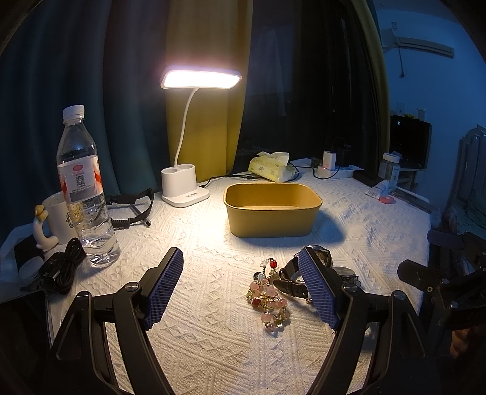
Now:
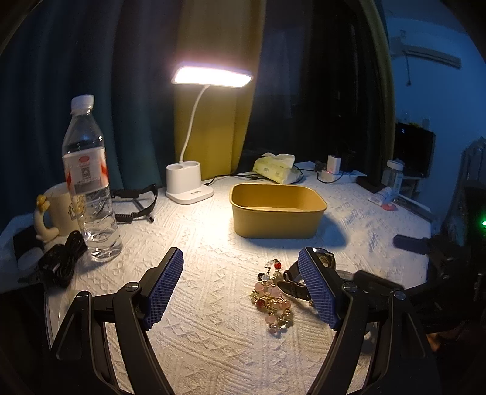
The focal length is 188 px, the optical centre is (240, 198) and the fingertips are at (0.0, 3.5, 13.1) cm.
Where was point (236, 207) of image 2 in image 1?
[230, 207]
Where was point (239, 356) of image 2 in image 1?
[236, 356]
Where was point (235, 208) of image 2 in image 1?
[229, 209]
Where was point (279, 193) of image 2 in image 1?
[274, 192]
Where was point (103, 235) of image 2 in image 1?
[101, 241]
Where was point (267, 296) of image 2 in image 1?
[263, 295]
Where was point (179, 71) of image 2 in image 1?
[168, 75]
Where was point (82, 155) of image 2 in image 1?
[75, 163]
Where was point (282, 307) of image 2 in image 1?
[278, 306]
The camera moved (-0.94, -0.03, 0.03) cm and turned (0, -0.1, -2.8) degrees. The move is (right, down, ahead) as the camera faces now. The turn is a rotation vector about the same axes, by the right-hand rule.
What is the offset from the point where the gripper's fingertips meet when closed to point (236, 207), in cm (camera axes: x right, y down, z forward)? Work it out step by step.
In image 1: (230, 207)
Lens distortion: small
With the camera's turn undone = (230, 207) rotated by (0, 0.1, 2.8) degrees = (230, 207)
Parallax in x = 230 - 236 = -6 px, too small to triangulate
Estimated depth: about 28.0 cm
Right of the camera = (x - centre x) * depth / focal length = (236 - 240) * 28.0 / 188 = -0.6 cm
Down from the camera = (y - centre y) * depth / focal length = (207 - 198) * 28.0 / 188 = 1.3 cm
Offset = (right, down, depth) - fingertips = (-0.6, 1.3, 28.0) - (0.0, 3.5, 13.1) = (-0.6, -2.2, 14.9) cm
If I closed now, would that point be between the fingertips? no
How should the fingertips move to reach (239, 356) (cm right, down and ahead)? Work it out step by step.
In image 1: (236, 356)
Lens distortion: too large to triangulate
Estimated depth: about 12.3 cm
Right of the camera: about -0.1 cm
Down from the camera: about 14.0 cm
Offset = (right, down, depth) - fingertips = (-0.1, 14.0, 12.3) - (0.0, 3.5, 13.1) = (-0.1, 10.5, -0.8) cm
If I closed now, would that point be between the fingertips? no
